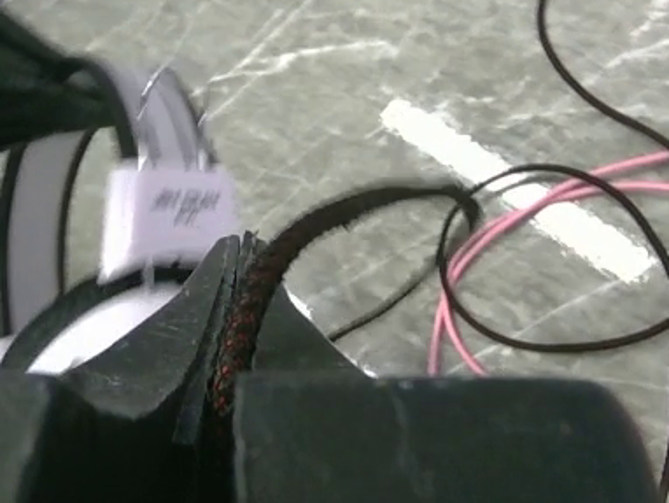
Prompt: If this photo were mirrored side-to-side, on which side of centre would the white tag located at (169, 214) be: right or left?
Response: right

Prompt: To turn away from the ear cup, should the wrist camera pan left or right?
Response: right

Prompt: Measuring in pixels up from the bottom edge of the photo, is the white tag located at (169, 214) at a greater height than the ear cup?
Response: yes

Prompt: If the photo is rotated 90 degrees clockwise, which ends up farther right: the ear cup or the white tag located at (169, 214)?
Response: the white tag

